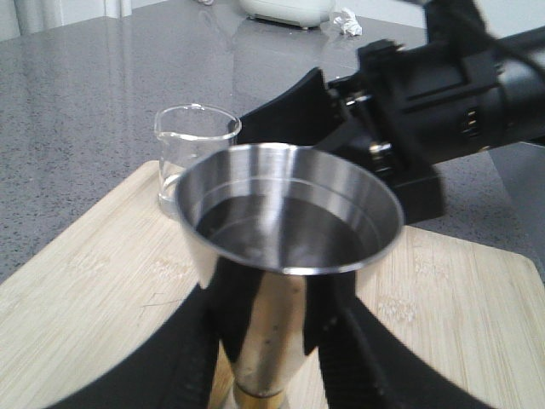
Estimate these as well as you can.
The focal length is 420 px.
Input: Tell me the along-axis distance from the gripper's tips to the jigger at (281, 219).
Output: around 0.2 inches
Input: What is the two-direction offset between the gripper axis and the jigger at (281, 219)?
Output: 0.1 inches to the right, 0.9 inches up
